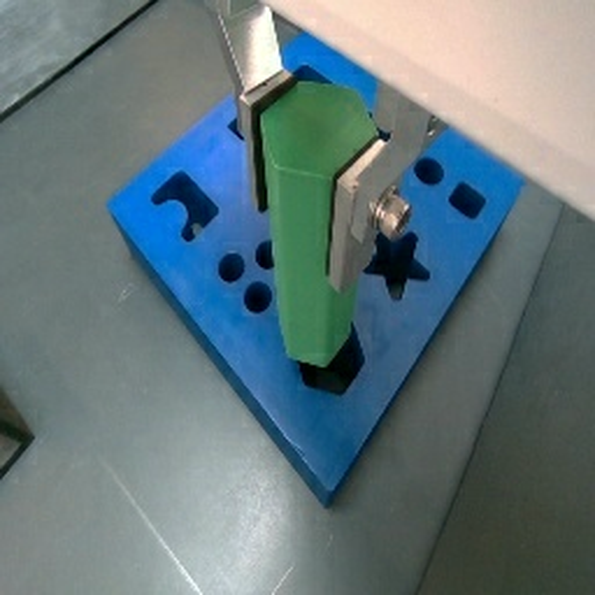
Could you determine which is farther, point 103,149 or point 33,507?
point 103,149

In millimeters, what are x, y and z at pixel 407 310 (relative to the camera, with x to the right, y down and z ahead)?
(76, 6, 235)

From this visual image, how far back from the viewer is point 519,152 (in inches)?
2.47

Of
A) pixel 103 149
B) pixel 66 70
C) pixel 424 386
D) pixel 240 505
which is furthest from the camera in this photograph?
pixel 66 70

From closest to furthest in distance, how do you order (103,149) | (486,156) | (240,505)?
(240,505), (486,156), (103,149)

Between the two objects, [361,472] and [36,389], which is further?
[36,389]

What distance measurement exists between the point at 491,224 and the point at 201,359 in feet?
0.747

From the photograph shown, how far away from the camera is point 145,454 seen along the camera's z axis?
0.833ft

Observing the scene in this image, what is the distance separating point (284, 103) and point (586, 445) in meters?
0.215

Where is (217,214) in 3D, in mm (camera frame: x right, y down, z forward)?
(-57, -48, 281)

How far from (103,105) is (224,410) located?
305 mm

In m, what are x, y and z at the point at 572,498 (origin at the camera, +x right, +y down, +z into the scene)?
(0.151, 0.081, 0.192)

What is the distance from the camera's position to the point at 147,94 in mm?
404

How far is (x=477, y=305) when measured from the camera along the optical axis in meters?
0.287

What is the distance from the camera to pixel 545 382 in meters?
0.235

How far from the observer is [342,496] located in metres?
0.238

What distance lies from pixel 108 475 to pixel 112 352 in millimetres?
71

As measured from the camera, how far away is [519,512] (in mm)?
206

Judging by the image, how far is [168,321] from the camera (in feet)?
0.961

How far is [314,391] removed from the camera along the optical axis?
21.6cm

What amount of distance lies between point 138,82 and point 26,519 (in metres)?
0.343

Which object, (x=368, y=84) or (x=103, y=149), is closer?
(x=368, y=84)

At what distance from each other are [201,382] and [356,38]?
0.231 metres
